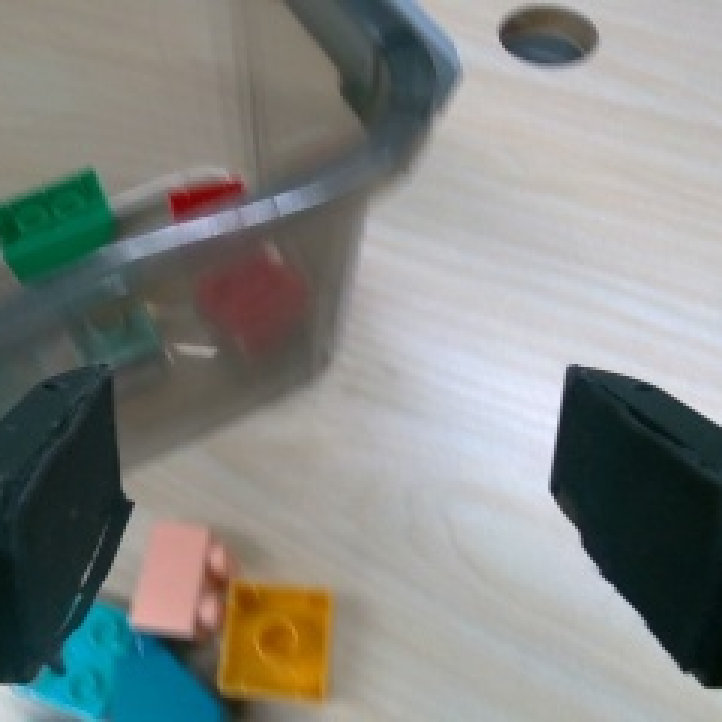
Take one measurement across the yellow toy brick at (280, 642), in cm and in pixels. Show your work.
True size ≈ 3.2 cm
Edges: (224, 637), (329, 647)
Size in the image = √((329 − 224)² + (647 − 637)²) = 105 px
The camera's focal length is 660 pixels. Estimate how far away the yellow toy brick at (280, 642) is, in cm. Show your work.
Depth = focal length × true size ÷ size in the image = 660 × 3.2 ÷ 105 = 20.1 cm
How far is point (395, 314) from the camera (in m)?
0.27
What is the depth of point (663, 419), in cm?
7.9
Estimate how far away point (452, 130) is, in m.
0.31
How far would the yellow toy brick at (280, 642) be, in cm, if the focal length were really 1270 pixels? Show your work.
Depth = focal length × true size ÷ size in the image = 1270 × 3.2 ÷ 105 = 38.7 cm
